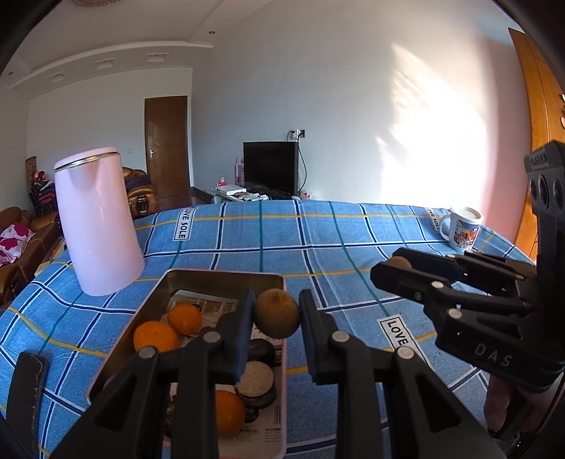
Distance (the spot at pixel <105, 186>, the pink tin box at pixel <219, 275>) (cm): 20.9
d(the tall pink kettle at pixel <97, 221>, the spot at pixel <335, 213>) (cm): 44.1
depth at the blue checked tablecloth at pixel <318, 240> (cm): 40.5
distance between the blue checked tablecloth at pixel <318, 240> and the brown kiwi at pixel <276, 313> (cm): 31.5
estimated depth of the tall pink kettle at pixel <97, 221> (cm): 22.5
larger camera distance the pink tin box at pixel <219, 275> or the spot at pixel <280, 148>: spot at pixel <280, 148>
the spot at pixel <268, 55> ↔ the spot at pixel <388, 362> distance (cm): 246.6
